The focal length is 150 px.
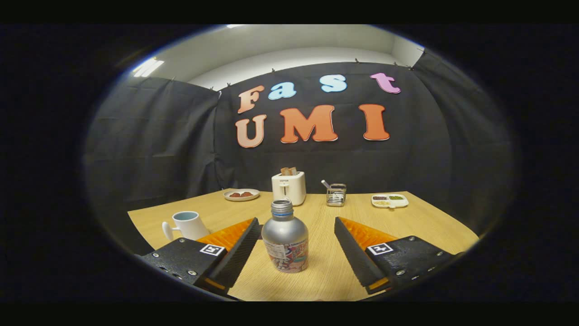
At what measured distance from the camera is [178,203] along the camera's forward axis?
0.624 meters

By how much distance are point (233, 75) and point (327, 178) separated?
5.341 ft

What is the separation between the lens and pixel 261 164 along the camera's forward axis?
3.551 ft

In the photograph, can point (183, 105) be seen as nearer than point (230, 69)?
Yes

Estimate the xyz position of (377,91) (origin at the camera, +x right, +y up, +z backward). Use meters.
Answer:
(0.541, 0.582, -0.727)

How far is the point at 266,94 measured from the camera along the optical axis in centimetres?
100.4

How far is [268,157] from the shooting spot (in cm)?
105.0

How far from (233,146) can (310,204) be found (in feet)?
2.890

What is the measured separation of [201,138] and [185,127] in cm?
19.8

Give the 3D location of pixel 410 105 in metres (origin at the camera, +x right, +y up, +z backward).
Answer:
(0.768, 0.477, -0.655)

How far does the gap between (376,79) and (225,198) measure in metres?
1.302

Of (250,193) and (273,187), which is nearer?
(273,187)

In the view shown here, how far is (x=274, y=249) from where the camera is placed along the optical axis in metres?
0.194

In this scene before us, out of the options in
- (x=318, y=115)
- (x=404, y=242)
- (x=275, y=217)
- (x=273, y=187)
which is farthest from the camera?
(x=318, y=115)

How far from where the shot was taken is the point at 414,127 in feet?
2.206

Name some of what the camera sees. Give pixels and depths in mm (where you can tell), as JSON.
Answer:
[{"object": "small wire holder", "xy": [336, 194]}, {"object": "white divided tray", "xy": [390, 200], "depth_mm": 543}, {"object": "light wooden desk", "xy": [420, 217]}]

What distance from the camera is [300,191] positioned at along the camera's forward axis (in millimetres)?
665

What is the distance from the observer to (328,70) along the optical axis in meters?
0.816
